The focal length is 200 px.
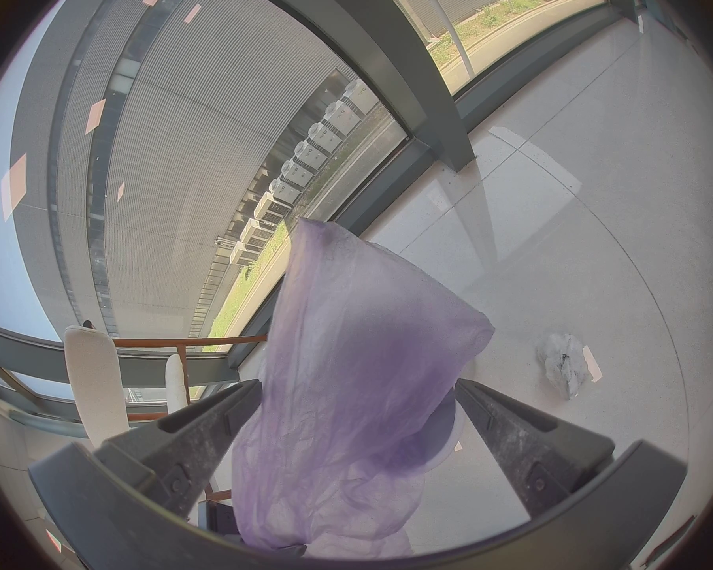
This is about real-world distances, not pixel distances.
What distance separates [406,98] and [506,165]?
0.885ft

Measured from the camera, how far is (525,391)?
295 millimetres

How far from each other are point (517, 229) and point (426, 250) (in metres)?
0.208

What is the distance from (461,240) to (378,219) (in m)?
0.241

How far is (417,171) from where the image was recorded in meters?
0.482

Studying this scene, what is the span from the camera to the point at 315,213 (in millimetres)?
604

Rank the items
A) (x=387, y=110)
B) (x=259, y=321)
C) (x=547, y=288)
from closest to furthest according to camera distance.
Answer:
(x=547, y=288) < (x=387, y=110) < (x=259, y=321)

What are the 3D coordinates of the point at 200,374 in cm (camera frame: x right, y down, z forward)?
(-86.3, 49.2, 91.4)

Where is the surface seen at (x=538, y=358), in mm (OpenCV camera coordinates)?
(341, 137, 290)

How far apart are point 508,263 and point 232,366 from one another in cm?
134.3

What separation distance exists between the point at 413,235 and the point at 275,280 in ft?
1.787

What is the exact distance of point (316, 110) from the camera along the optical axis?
14.24 inches

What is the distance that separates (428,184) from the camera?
1.580 feet

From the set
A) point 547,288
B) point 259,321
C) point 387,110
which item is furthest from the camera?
point 259,321

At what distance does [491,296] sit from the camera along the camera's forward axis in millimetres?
367

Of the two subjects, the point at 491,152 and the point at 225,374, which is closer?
the point at 491,152

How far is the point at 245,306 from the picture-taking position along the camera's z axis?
2.763 feet

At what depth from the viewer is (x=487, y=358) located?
35.6 centimetres

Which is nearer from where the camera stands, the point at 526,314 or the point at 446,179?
the point at 526,314

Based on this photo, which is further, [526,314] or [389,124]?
[389,124]

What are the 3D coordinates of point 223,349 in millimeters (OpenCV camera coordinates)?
(-783, 377, 1048)

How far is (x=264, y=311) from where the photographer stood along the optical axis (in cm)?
81.9

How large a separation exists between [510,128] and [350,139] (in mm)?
407
